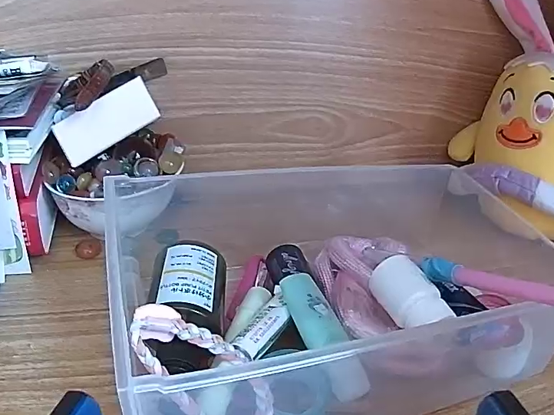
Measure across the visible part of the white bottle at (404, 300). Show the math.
Real span ≈ 2.8 cm
Opposite edges: (388, 314), (428, 280)
Span in the image = √((428 - 388)² + (314 - 280)²) = 52 px
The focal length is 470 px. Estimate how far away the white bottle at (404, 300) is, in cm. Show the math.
Distance from the camera = focal length × real span / span in the image = 470 × 2.8 / 52 = 25.3 cm
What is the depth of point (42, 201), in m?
0.300
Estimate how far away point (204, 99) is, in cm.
38.1
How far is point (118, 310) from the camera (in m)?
0.173
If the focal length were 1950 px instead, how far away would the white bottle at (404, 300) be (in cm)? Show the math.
Distance from the camera = focal length × real span / span in the image = 1950 × 2.8 / 52 = 105.0 cm
